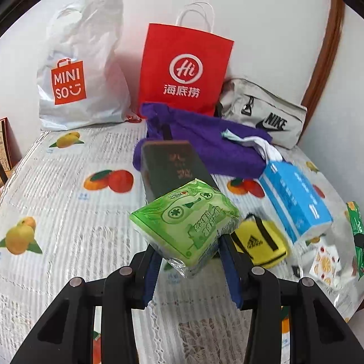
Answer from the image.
Does the red paper bag at [186, 67] lie farther from the camera than the light green tissue pack at [186, 221]? Write 1 for yes and 0 for no. -> 1
Does the purple cloth at [208, 140] lie farther from the camera than the yellow pouch at [261, 241]? Write 1 for yes and 0 for no. -> 1
Does the dark box at [174, 168] lie farther from the camera than the surface at [148, 320]? Write 1 for yes and 0 for no. -> 1
Does the orange-print sachet at [326, 263] lie farther from the camera than the white Miniso bag at [82, 78]? Write 1 for yes and 0 for no. -> 0
